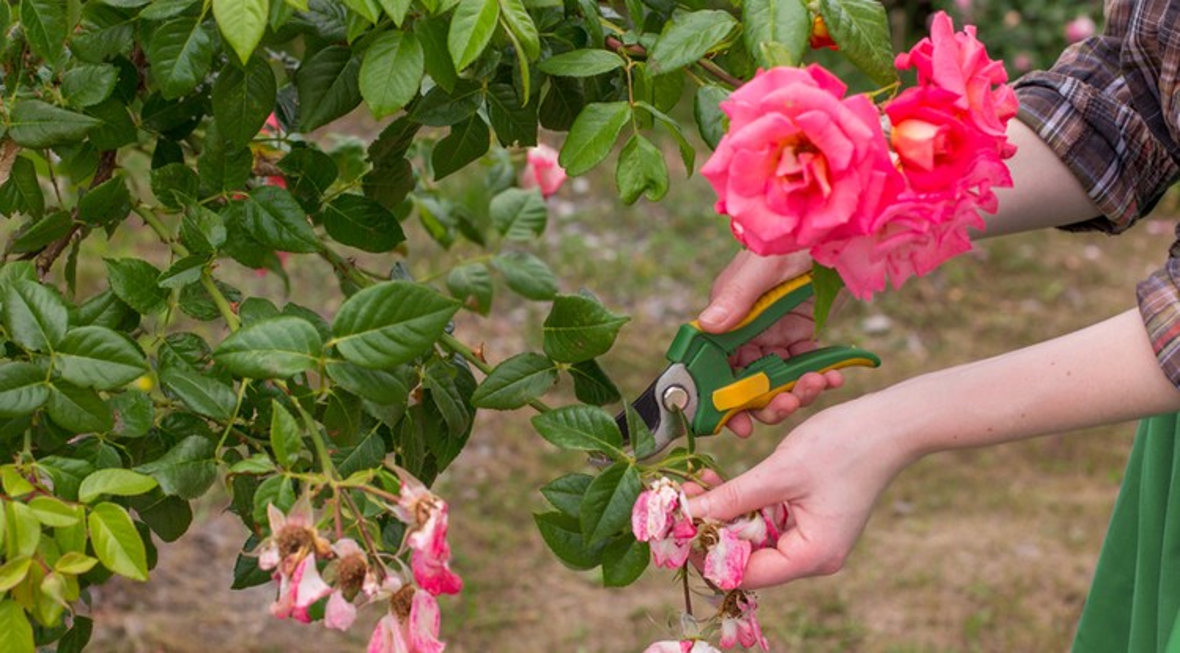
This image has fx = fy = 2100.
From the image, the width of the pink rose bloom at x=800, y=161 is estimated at ten centimetres.
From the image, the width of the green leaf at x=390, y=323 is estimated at five centimetres.
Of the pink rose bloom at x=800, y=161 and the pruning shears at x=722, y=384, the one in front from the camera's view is the pink rose bloom.
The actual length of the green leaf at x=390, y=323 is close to eight centimetres.
